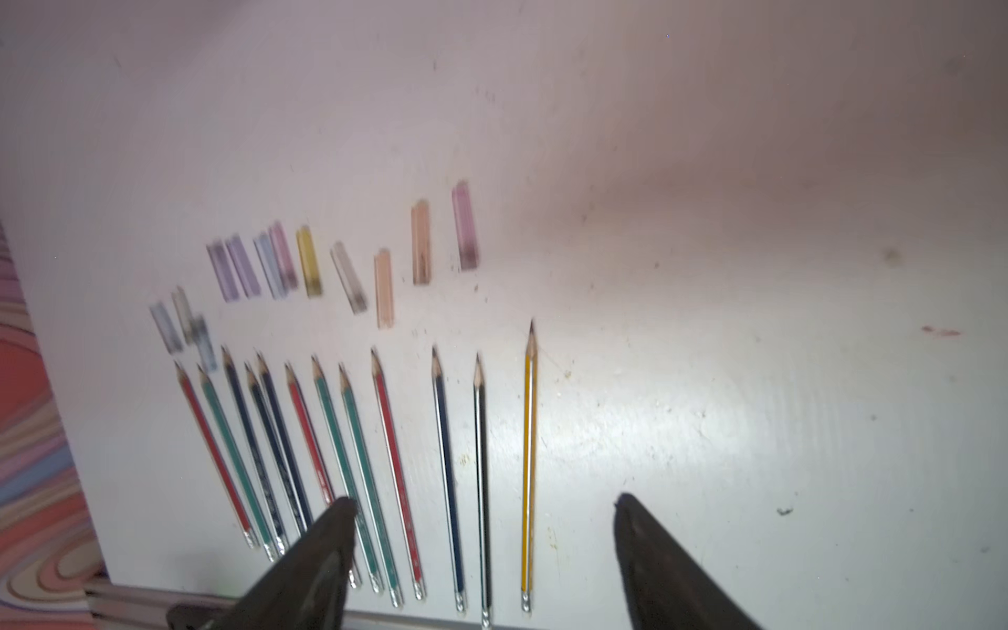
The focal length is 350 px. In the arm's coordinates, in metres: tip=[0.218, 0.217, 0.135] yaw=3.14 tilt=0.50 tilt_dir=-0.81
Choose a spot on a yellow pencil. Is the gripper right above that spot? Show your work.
Yellow pencil: pixel (529, 348)
Where the gripper would land: (564, 380)
Offset right in the picture ≈ -0.022 m
Offset up in the picture ≈ 0.017 m
Picture right, in the arm's axes = (cos(yaw), sin(yaw)) = (cos(3.14), sin(3.14)) = (-1.000, 0.002)
Picture up, in the arm's axes = (-sin(yaw), cos(yaw)) = (-0.002, -1.000)
Move = offset right × picture right + offset up × picture up = -0.022 × (-1.000, 0.002) + 0.017 × (-0.002, -1.000) = (0.022, -0.017) m
New position = tip + move = (0.218, 0.217) + (0.022, -0.017) = (0.240, 0.200) m
Distance to move = √(0.022² + (-0.017)²) = 0.028 m
Lined up (within 0.02 m)? 0.028 ≥ 0.02, so no
